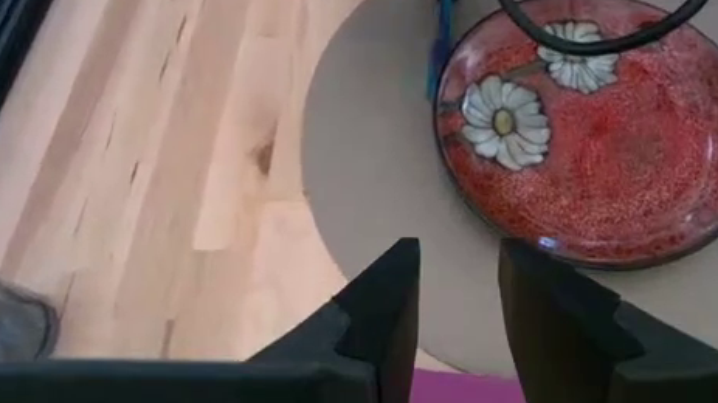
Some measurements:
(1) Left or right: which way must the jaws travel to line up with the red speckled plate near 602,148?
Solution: Right.
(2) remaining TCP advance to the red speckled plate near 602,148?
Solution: 22.8 centimeters.
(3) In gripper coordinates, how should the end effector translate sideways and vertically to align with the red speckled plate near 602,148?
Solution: 11.3 centimeters right and 4.3 centimeters down.
